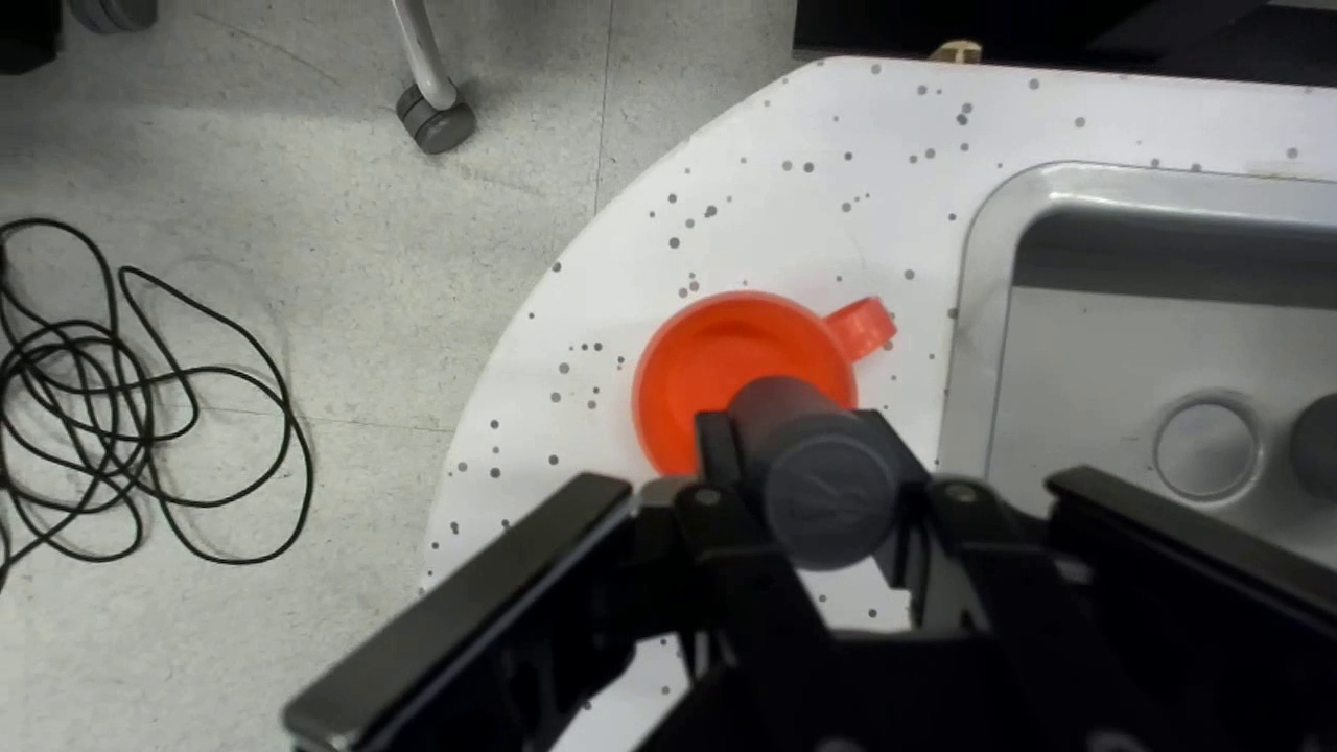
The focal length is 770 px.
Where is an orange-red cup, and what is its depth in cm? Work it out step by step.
Location: (740, 337)
Endpoints: (633, 413), (885, 309)
Size in the image = sqrt((885 - 633)^2 + (413 - 309)^2) = 273 px
Physical size: about 7.4 cm
Distance = focal length * physical size / size in the image = 770 * 7.4 / 273 = 20.9 cm
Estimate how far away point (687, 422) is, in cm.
23.2
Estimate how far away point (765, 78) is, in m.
0.780
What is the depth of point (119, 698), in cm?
87.5
